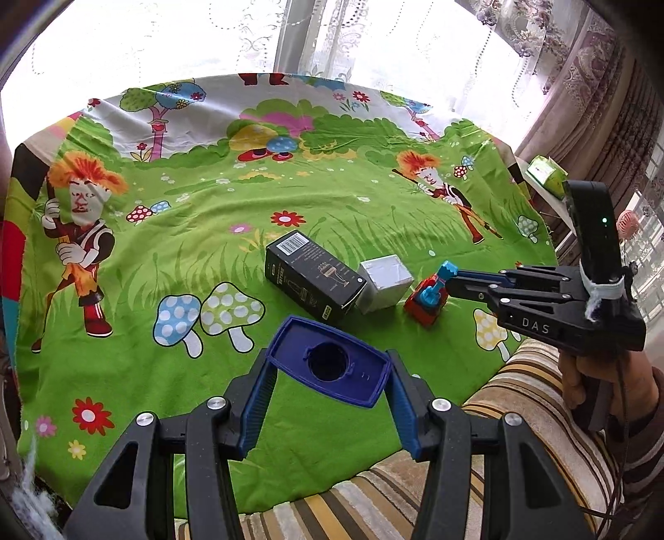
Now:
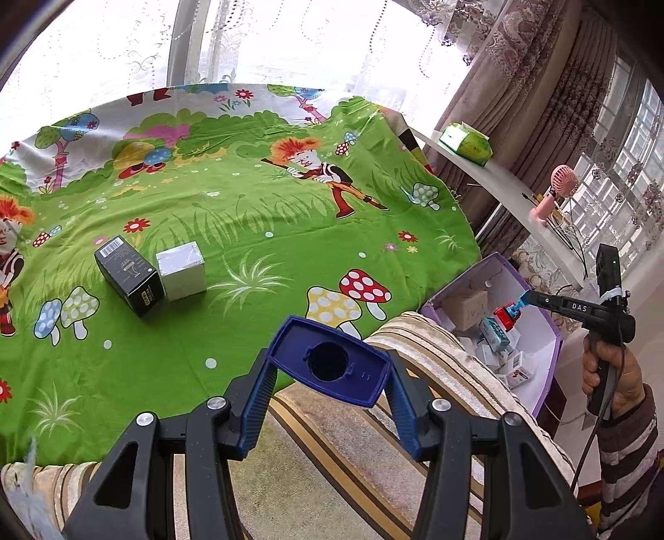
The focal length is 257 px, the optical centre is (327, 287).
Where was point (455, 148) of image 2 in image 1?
[542, 182]
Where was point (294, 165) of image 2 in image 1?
[422, 181]
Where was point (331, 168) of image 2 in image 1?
[452, 190]
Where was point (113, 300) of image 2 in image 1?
[286, 307]
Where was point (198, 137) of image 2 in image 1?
[324, 133]
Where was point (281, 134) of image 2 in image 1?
[402, 146]
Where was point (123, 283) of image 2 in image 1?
[330, 292]
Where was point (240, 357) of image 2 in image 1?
[438, 372]
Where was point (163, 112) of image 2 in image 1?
[281, 99]
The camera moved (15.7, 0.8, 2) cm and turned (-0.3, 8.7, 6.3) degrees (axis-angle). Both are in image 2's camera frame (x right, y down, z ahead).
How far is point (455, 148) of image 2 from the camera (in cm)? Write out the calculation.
Match in image 1: (542, 182)
Lens distortion: too large to triangulate
Depth by eye: about 56.1 cm
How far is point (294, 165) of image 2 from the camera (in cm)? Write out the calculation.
Match in image 1: (422, 181)
Lens distortion: too large to triangulate
Depth by eye: about 45.2 cm
